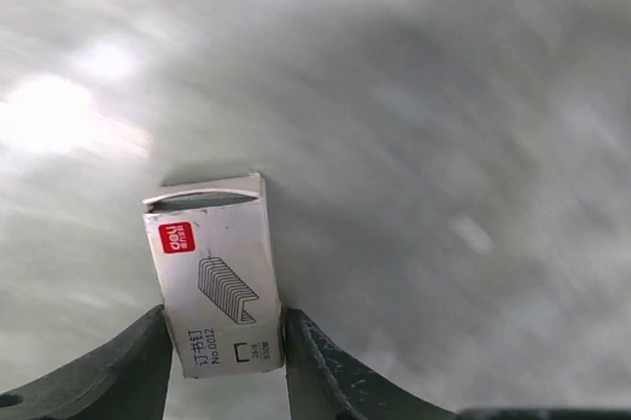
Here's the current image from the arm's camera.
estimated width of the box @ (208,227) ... 3 cm
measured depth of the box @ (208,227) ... 12 cm
